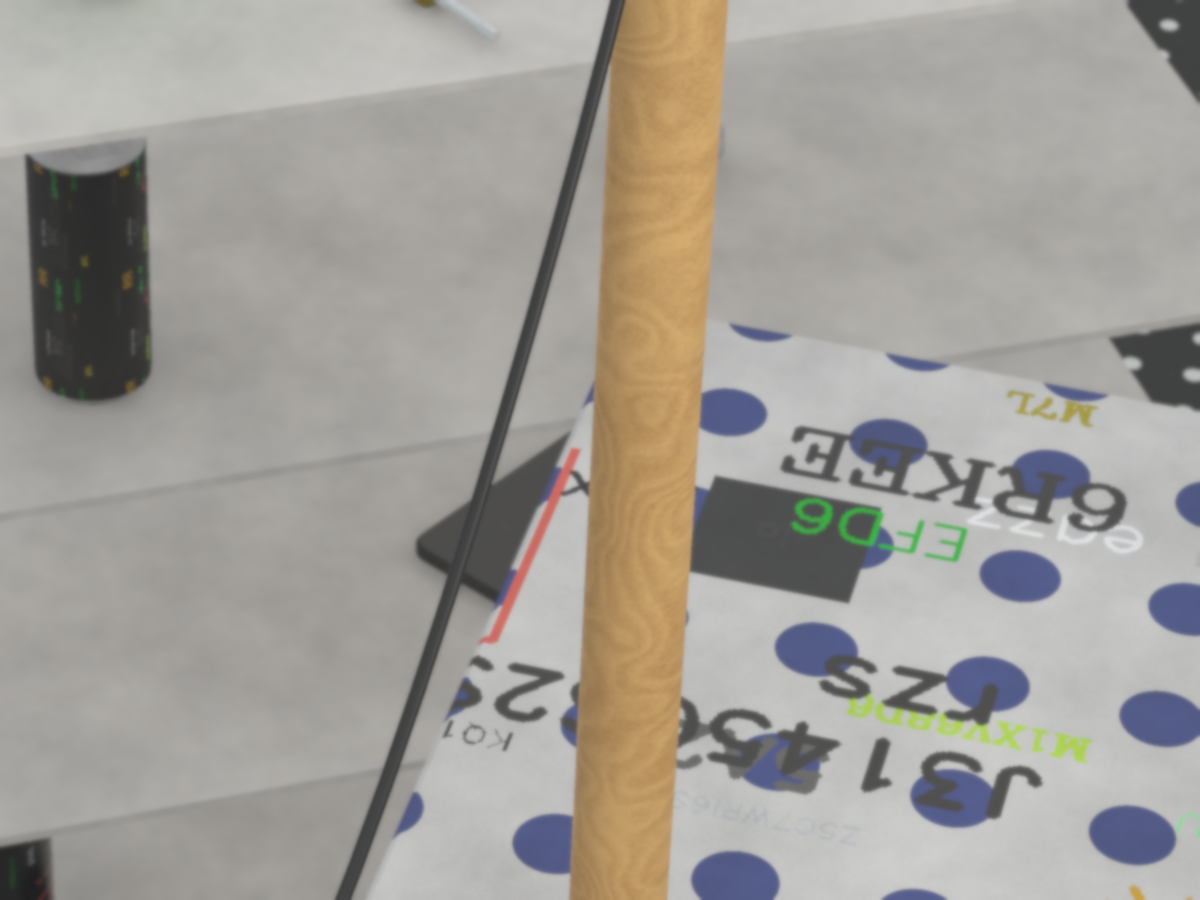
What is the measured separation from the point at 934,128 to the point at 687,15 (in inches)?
47.26

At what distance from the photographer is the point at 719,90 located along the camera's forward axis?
43.08 inches

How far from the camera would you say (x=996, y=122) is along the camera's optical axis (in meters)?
2.268

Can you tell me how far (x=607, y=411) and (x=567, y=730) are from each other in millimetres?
288

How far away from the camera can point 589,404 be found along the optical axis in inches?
61.06

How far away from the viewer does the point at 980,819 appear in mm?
1396

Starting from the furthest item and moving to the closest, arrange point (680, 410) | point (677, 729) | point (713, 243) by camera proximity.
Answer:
point (713, 243) → point (677, 729) → point (680, 410)

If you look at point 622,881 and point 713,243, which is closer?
point 622,881

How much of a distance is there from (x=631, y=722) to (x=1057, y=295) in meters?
0.981

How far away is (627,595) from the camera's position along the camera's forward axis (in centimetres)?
118.1

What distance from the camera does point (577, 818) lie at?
124.1 centimetres

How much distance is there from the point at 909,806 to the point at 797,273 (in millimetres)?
786

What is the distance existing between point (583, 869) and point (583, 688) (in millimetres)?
62

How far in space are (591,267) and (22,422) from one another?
0.287 meters

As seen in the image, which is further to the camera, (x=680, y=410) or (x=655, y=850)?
(x=655, y=850)

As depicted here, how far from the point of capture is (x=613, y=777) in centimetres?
122.1

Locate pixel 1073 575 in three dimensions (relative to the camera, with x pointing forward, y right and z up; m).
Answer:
(1.490, 0.154, -0.041)

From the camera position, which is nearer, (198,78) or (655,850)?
(655,850)

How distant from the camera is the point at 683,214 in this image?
110.8cm

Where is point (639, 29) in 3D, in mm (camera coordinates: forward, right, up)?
(1076, 9, 99)

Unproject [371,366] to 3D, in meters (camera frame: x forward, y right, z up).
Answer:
(2.092, -0.104, 0.038)

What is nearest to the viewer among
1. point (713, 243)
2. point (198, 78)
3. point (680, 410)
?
point (680, 410)

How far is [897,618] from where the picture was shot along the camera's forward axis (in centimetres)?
146.9
